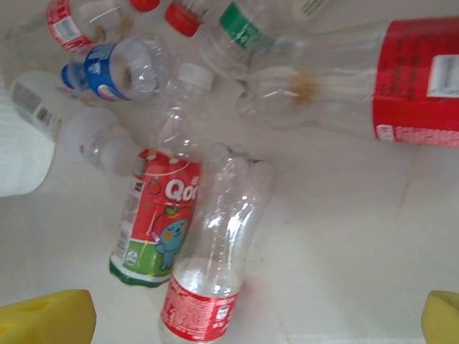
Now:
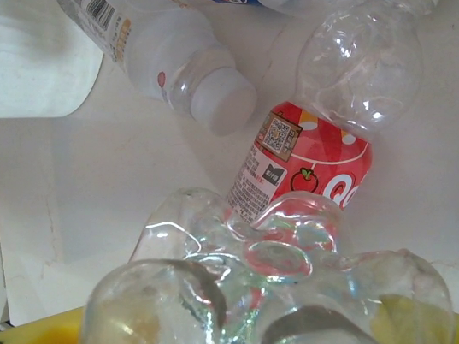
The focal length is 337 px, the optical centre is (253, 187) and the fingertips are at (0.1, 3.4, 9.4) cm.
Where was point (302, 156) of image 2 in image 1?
[150, 173]
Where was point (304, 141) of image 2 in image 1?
[150, 165]
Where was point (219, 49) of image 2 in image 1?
[115, 127]
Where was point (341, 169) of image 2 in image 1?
[172, 177]
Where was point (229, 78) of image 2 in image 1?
[120, 142]
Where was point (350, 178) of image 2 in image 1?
[180, 181]
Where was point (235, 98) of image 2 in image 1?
[125, 153]
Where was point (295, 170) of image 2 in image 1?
[148, 181]
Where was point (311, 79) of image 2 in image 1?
[153, 134]
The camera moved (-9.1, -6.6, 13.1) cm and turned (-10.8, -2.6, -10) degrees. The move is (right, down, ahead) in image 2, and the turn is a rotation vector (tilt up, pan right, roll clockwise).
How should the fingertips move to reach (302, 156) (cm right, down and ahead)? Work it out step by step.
Match in image 1: (150, 173)
Lens distortion: small
With the camera's turn undone = (150, 173) rotated by (10.8, 2.6, 10) degrees = (173, 92)
Parallax in x = 173 - 302 = -129 px
Pixels from centre = 173 - 253 = -80 px
Depth = (focal length * move right - pixels from centre * move ahead) / parallax = (337 * (-9.1) - (-80) * 13.1) / (-129) = (-3066.7 - (-1048)) / (-129) = -2018.7 / (-129) = 15.6 cm
Right of the camera = (x - centre x) * depth / focal length = (302 - 253) * 15.6 / 337 = 2.3 cm
Down from the camera = (y - centre y) * depth / focal length = (156 - 187) * 15.6 / 337 = -1.4 cm
From the fingertips = (right, down, depth) - fingertips = (2.3, -1.4, 15.6) - (0.1, 3.4, 9.4) = (2.2, -4.8, 6.2) cm
If I closed now, would that point be between the fingertips? no
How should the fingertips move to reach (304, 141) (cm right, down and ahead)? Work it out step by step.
Match in image 1: (150, 165)
Lens distortion: small
With the camera's turn undone = (150, 165) rotated by (10.8, 2.6, 10) degrees = (174, 84)
Parallax in x = 174 - 304 = -130 px
Pixels from centre = 174 - 253 = -79 px
Depth = (focal length * move right - pixels from centre * move ahead) / parallax = (337 * (-9.1) - (-79) * 13.1) / (-130) = (-3066.7 - (-1034.9)) / (-130) = -2031.8 / (-130) = 15.6 cm
Right of the camera = (x - centre x) * depth / focal length = (304 - 253) * 15.6 / 337 = 2.4 cm
Down from the camera = (y - centre y) * depth / focal length = (141 - 187) * 15.6 / 337 = -2.1 cm
From the fingertips = (right, down, depth) - fingertips = (2.4, -2.1, 15.6) - (0.1, 3.4, 9.4) = (2.3, -5.5, 6.2) cm
If I closed now, would that point be between the fingertips? no
